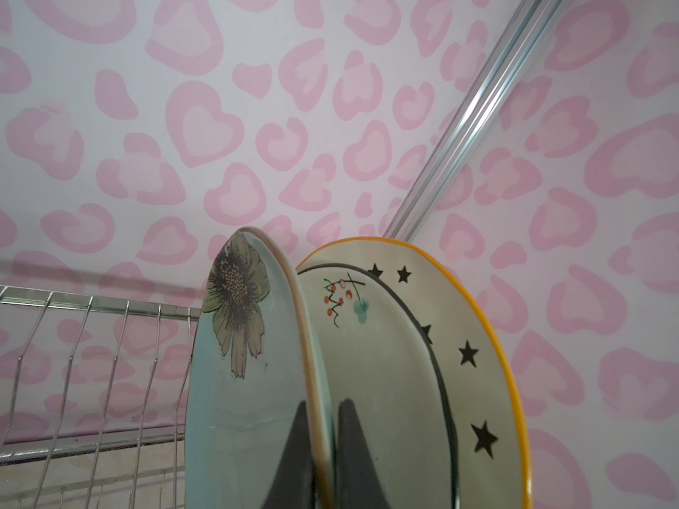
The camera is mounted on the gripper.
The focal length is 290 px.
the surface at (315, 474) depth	6.4 centimeters
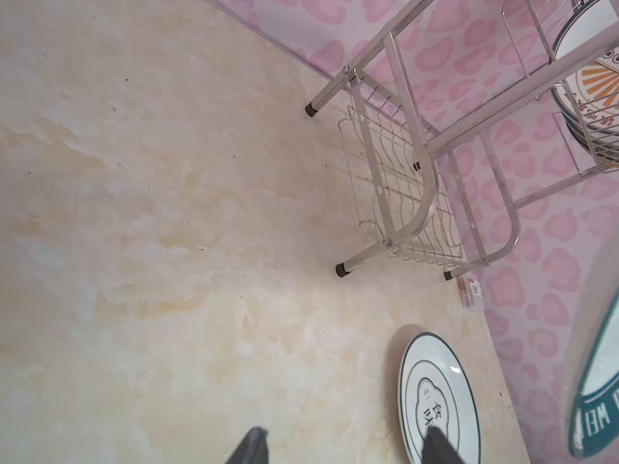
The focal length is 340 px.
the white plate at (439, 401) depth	45.2 centimeters
